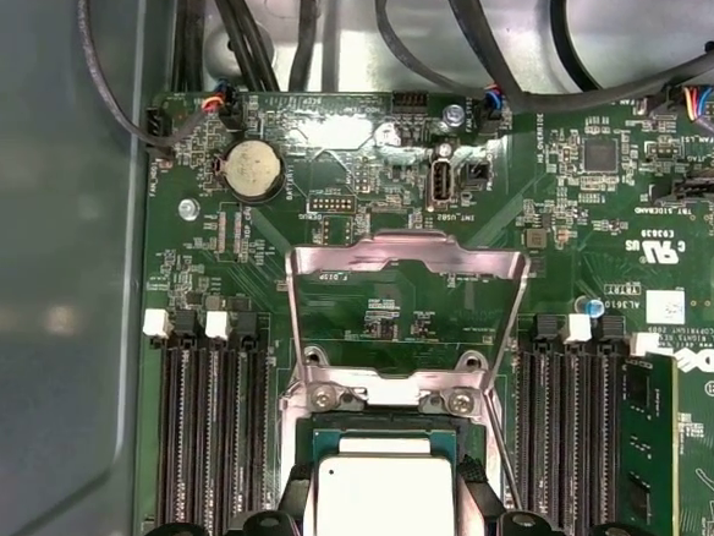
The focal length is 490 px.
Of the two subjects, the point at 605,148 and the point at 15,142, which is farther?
the point at 605,148

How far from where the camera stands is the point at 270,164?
0.551 ft

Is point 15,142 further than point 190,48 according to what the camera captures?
No

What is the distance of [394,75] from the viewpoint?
191mm

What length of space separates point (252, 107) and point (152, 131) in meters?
0.04

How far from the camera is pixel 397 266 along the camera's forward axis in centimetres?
17.2

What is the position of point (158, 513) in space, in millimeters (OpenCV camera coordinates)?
(-69, 86, 165)

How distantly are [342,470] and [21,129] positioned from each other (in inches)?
5.02

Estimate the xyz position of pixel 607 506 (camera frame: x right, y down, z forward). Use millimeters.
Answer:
(84, 79, 160)

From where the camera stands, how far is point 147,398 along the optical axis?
167 millimetres

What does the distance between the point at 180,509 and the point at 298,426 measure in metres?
0.05

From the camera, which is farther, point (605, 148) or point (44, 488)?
point (605, 148)

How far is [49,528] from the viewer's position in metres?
0.13

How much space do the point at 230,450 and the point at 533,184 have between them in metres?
0.14

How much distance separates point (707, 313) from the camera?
0.17 metres

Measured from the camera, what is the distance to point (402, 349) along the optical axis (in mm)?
170

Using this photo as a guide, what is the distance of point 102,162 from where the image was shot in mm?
151

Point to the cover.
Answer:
(496,264)
